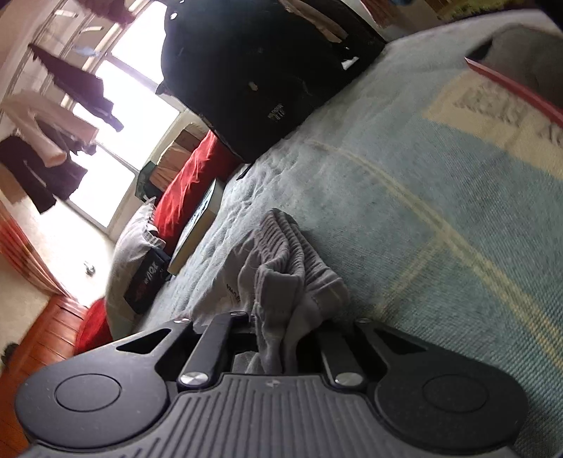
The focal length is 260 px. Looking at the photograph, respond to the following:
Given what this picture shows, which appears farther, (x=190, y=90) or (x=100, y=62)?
(x=100, y=62)

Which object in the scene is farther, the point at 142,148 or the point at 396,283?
the point at 142,148

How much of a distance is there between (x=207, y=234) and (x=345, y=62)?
432 mm

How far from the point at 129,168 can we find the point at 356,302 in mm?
2700

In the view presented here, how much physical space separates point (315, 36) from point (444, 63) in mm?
328

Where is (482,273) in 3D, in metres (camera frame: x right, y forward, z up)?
(0.070, 0.067, -0.010)

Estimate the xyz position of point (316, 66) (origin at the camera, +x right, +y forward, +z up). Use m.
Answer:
(0.076, 0.390, 0.315)

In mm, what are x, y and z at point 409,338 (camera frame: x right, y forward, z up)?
(44, 73, -31)

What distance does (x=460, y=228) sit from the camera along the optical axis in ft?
0.27

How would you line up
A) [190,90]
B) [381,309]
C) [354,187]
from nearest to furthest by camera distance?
[381,309]
[354,187]
[190,90]

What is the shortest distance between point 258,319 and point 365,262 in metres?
0.06

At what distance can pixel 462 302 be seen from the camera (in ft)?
0.23

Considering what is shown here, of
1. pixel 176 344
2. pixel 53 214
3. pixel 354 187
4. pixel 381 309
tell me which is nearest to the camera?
pixel 176 344

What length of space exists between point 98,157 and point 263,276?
2849mm

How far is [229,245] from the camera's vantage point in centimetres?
29.8

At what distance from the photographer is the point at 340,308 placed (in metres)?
0.10

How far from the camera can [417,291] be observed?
0.09 metres

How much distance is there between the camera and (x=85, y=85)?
1.05 m

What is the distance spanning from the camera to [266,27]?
36.3cm

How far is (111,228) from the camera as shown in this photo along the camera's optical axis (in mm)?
2446

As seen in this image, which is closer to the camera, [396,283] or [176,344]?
[176,344]

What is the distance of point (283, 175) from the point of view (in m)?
0.30

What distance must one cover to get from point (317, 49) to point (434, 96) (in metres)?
0.35
